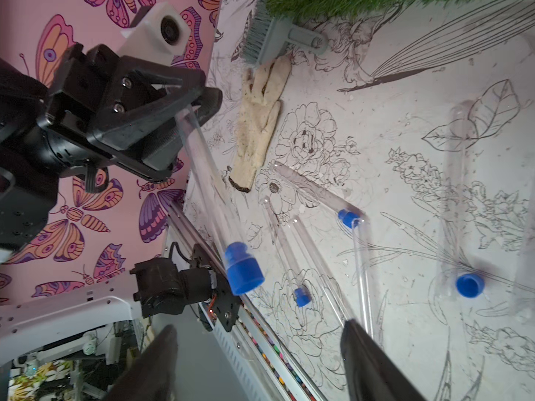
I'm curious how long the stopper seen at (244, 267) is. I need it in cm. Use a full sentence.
At its longest, the stopper seen at (244, 267) measures roughly 2 centimeters.
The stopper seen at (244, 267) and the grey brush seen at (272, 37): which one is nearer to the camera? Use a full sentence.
Weighing the stopper seen at (244, 267) against the grey brush seen at (272, 37) for camera distance, the nearer is the stopper.
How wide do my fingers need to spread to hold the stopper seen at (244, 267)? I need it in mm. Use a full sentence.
For the stopper seen at (244, 267), the width is 15 millimeters.
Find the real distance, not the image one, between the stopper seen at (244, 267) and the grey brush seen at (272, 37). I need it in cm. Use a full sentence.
The Euclidean distance from the stopper seen at (244, 267) to the grey brush seen at (272, 37) measures 39 centimeters.
